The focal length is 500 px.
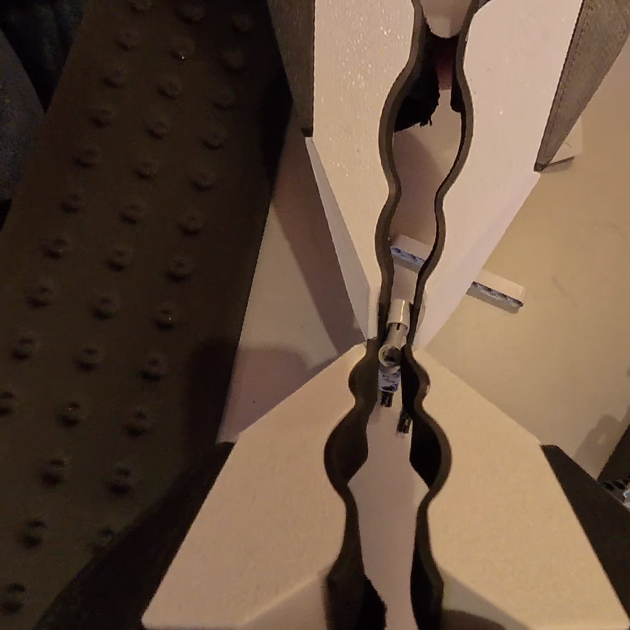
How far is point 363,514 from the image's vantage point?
0.199 metres

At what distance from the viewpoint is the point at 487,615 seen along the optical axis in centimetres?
5.7

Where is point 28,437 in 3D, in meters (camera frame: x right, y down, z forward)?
(-0.101, 0.047, 0.193)

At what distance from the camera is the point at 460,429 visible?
9.2cm

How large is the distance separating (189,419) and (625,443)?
7.58 inches

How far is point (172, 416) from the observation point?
197mm

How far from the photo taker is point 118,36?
267 millimetres

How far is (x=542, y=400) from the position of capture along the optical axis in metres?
0.220

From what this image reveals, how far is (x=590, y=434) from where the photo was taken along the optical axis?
21.3cm

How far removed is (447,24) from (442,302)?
81 millimetres

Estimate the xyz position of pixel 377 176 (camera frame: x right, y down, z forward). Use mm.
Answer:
(19, -35, 141)

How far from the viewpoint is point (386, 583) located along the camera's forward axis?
0.188m

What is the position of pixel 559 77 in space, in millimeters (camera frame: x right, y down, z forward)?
(62, -57, 126)

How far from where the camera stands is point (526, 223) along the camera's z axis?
0.847 feet
